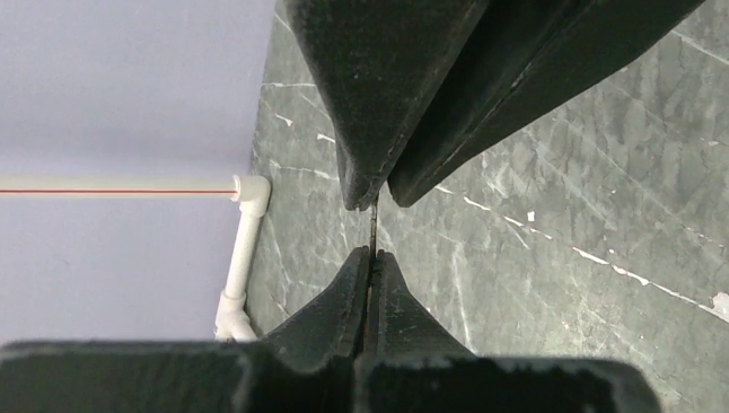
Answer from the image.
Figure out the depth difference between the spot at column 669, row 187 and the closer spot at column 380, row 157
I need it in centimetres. approx. 16.7 centimetres
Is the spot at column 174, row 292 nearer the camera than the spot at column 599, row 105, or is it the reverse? the spot at column 599, row 105
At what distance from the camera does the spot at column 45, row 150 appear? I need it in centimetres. approx. 56.0 centimetres
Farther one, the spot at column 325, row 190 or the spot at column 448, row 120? the spot at column 325, row 190
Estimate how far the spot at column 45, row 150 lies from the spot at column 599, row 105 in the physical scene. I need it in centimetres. approx. 56.7 centimetres
